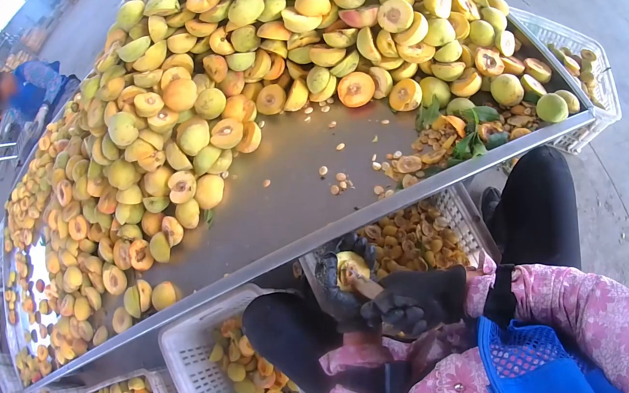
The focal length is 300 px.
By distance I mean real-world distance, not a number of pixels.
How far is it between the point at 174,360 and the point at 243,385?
22.6 centimetres

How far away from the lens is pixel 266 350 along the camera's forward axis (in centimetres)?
38.6

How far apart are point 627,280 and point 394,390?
0.958 metres

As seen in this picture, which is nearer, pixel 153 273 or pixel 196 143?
pixel 196 143

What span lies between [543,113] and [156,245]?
0.742 m

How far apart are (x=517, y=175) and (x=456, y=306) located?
0.269 meters

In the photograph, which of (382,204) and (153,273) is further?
(153,273)

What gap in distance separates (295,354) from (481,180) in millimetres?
724

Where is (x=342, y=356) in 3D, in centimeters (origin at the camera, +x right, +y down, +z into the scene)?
(3.2, 21.2, 35.5)

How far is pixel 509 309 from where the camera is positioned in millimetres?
259

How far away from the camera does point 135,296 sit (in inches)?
19.64

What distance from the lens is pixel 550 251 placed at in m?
0.335

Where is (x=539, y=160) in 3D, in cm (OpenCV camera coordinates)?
(34.4, -7.1, 36.5)

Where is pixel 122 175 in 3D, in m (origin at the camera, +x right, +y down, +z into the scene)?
(-0.375, -0.054, 0.490)

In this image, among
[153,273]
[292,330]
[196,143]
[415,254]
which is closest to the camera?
[292,330]

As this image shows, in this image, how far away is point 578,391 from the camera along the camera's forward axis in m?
0.102

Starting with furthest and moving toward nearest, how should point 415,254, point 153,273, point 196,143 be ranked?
point 415,254
point 153,273
point 196,143

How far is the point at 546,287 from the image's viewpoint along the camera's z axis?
23.9 centimetres

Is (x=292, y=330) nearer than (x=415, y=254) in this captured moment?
Yes

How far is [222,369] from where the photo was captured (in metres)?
0.757

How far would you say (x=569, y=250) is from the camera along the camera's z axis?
0.328 m

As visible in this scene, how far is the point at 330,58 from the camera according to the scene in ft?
1.536

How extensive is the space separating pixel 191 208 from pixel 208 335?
0.488 m
